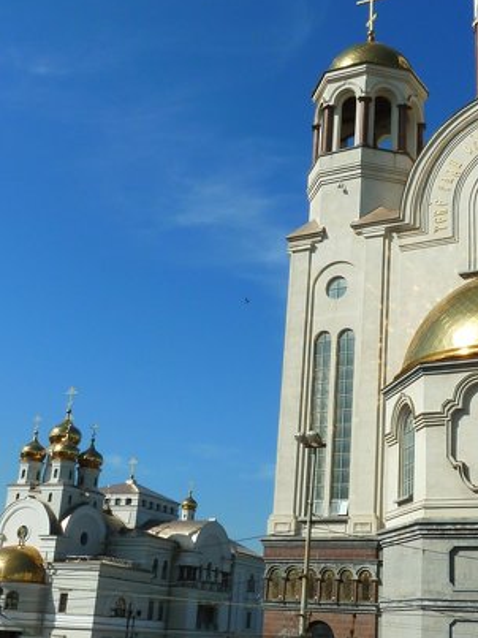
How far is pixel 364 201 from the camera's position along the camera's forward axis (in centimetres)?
3011

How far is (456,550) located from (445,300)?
637 cm

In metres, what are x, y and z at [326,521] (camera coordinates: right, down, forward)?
(2.50, 5.71, 26.59)

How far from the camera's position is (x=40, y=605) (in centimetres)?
5797

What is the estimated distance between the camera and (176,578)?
67231 mm

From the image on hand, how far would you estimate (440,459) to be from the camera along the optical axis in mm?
21684

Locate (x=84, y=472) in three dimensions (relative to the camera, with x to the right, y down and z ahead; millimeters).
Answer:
(-10965, 10941, 68372)

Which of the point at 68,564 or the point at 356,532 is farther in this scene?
the point at 68,564

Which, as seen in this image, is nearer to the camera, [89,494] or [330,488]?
[330,488]

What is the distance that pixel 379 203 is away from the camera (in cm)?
3028

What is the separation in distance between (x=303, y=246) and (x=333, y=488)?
7.97 metres

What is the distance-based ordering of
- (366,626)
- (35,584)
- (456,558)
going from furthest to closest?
(35,584)
(366,626)
(456,558)

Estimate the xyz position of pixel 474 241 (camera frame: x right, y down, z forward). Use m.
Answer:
(6.97, -2.30, 27.37)

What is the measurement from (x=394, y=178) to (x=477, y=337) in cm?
1001

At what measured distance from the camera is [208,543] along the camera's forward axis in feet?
228

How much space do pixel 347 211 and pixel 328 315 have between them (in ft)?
11.8

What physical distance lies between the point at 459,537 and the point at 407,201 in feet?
37.6

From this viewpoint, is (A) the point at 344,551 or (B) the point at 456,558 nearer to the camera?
(B) the point at 456,558

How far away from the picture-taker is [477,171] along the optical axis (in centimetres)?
2778

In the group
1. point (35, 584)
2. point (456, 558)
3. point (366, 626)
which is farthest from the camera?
point (35, 584)

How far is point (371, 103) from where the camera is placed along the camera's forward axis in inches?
1238

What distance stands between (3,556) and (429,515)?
141 ft

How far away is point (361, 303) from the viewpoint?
28.5 m
